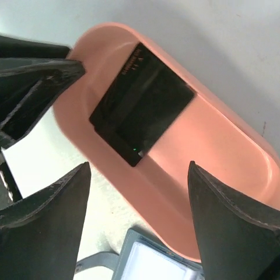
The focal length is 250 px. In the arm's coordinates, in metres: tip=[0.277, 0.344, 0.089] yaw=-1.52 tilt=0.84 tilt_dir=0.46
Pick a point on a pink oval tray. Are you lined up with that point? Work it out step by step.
Pink oval tray: pixel (241, 157)
Going straight down, the gripper lands at: (174, 148)
Offset right in the picture ≈ 0.055 m
Offset up in the picture ≈ -0.003 m
Picture right, in the arm's axes = (cos(yaw), sin(yaw)) = (cos(-1.52), sin(-1.52)) = (0.051, -0.999)
Picture up, in the arm's axes = (-sin(yaw), cos(yaw)) = (0.999, 0.051)
Move = offset right · picture right + offset up · picture up = 0.055 · (0.051, -0.999) + (-0.003) · (0.999, 0.051) = (0.000, -0.055) m
Goal = tip + move = (0.277, 0.344) + (0.000, -0.055) = (0.277, 0.289) m
Distance to move = √(0.000² + (-0.055)²) = 0.055 m
Lined up (within 0.02 m)? 0.055 ≥ 0.02, so no
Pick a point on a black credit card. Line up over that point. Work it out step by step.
Black credit card: pixel (142, 105)
Going straight down, the gripper lands at: (174, 148)
Offset right in the picture ≈ -0.027 m
Offset up in the picture ≈ 0.036 m
Picture right, in the arm's axes = (cos(yaw), sin(yaw)) = (cos(-1.52), sin(-1.52)) = (0.051, -0.999)
Picture up, in the arm's axes = (-sin(yaw), cos(yaw)) = (0.999, 0.051)
Move = offset right · picture right + offset up · picture up = -0.027 · (0.051, -0.999) + 0.036 · (0.999, 0.051) = (0.035, 0.029) m
Goal = tip + move = (0.277, 0.344) + (0.035, 0.029) = (0.312, 0.373) m
Distance to move = √(0.035² + 0.029²) = 0.045 m
Lined up before moving (within 0.02 m)? 0.045 ≥ 0.02, so no
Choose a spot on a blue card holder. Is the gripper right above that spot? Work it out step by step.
Blue card holder: pixel (154, 262)
Going straight down, the gripper lands at: (174, 148)
Offset right in the picture ≈ -0.015 m
Offset up in the picture ≈ -0.108 m
Picture right, in the arm's axes = (cos(yaw), sin(yaw)) = (cos(-1.52), sin(-1.52)) = (0.051, -0.999)
Picture up, in the arm's axes = (-sin(yaw), cos(yaw)) = (0.999, 0.051)
Move = offset right · picture right + offset up · picture up = -0.015 · (0.051, -0.999) + (-0.108) · (0.999, 0.051) = (-0.109, 0.009) m
Goal = tip + move = (0.277, 0.344) + (-0.109, 0.009) = (0.168, 0.353) m
Distance to move = √((-0.109)² + 0.009²) = 0.109 m
Lined up (within 0.02 m)? 0.109 ≥ 0.02, so no
